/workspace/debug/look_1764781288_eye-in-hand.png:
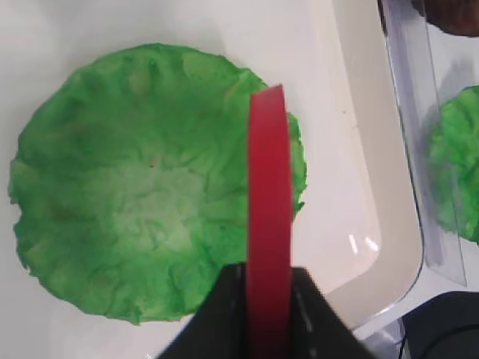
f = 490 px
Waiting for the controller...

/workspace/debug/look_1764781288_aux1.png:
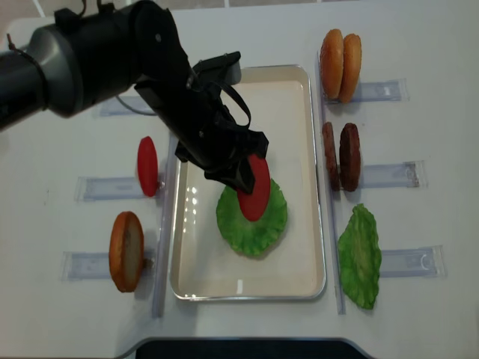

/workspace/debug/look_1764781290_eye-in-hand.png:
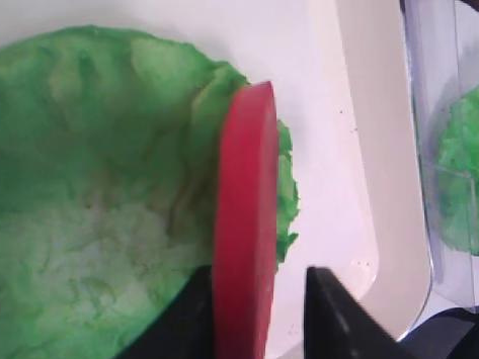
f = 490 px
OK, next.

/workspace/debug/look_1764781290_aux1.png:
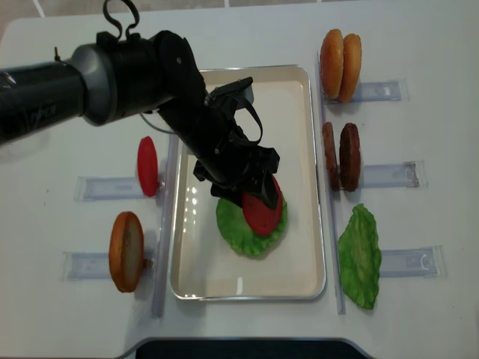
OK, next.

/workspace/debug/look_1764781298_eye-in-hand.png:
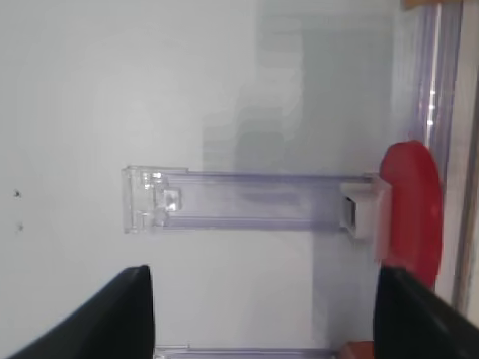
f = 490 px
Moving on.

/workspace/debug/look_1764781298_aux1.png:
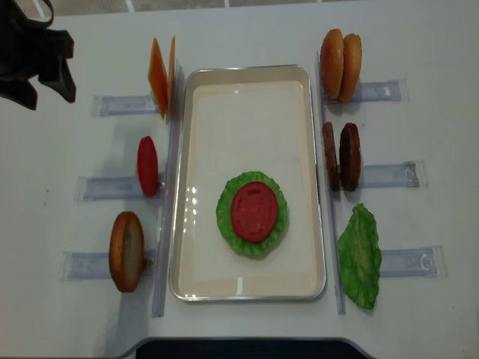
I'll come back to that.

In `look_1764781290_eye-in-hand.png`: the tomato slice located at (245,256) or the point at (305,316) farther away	point at (305,316)
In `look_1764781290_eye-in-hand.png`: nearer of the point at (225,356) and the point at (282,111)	point at (225,356)
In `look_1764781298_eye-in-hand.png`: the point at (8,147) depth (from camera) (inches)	11.5
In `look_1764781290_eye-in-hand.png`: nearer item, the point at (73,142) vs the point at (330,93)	point at (73,142)
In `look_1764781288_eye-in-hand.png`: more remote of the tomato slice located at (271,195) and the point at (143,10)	point at (143,10)
